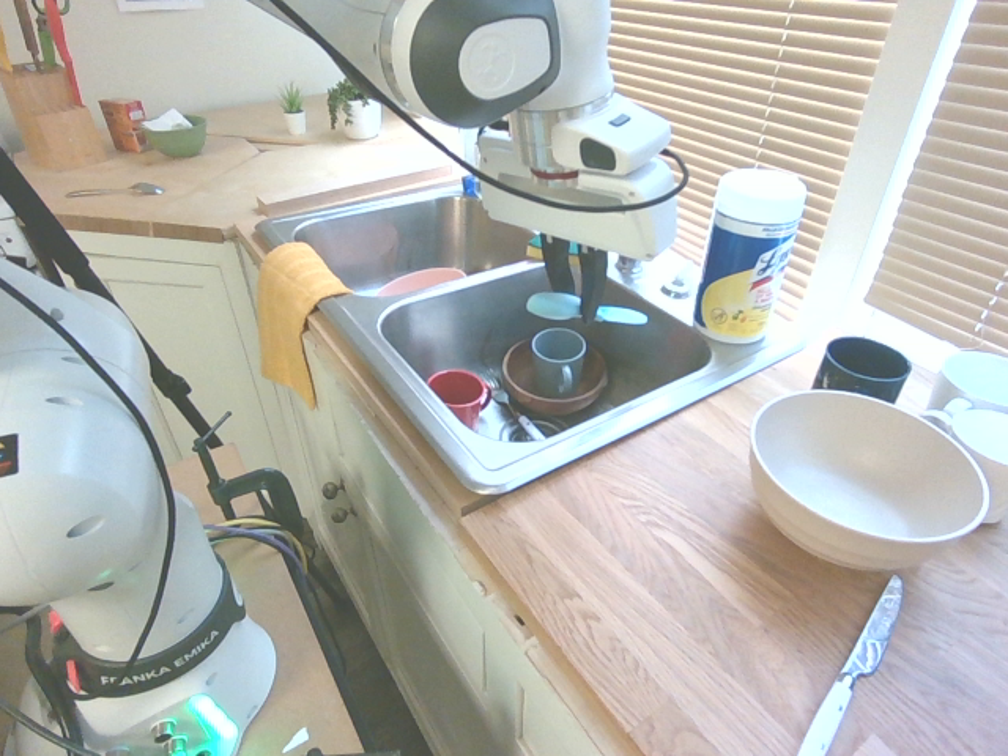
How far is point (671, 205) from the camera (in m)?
0.497
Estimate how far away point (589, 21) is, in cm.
43.4
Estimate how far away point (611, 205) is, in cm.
51.0
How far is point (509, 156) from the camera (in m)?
0.557
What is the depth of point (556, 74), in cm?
42.7
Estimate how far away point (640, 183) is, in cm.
47.0
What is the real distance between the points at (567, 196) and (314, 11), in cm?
23.7
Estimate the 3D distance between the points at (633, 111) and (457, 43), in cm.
16.9
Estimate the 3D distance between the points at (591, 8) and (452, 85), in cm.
12.2
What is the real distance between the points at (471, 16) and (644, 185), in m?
0.175
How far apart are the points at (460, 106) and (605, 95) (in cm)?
13.1
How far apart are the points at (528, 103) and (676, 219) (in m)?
0.158
